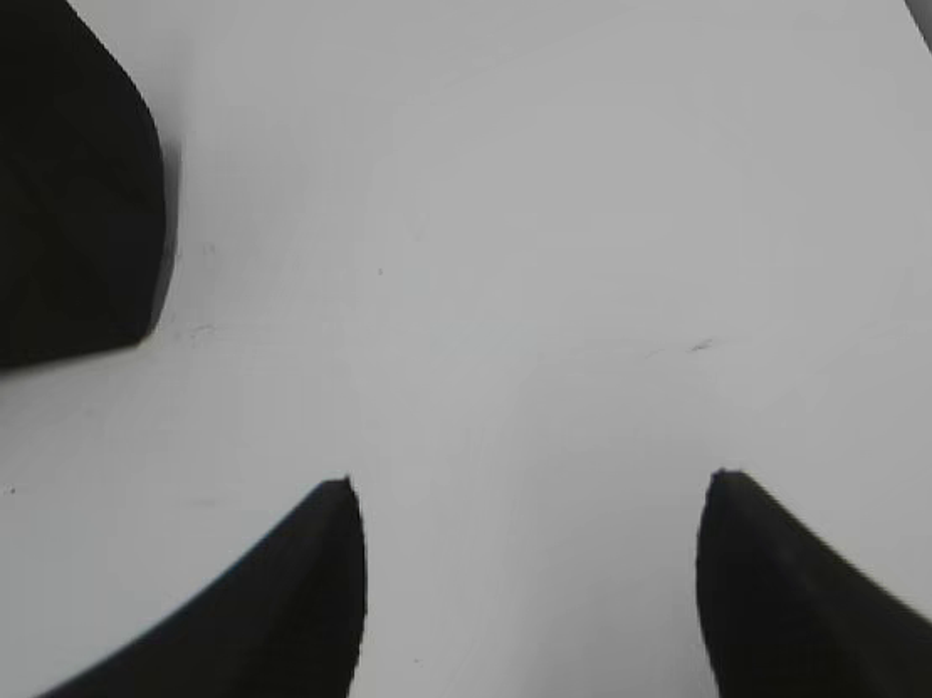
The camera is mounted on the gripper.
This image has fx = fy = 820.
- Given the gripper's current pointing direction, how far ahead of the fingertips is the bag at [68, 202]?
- About 26.6 centimeters along the axis.
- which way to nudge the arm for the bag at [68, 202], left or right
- Left, as far as I can tell.
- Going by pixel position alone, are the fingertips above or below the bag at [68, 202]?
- In the image, the fingertips are below the bag at [68, 202].
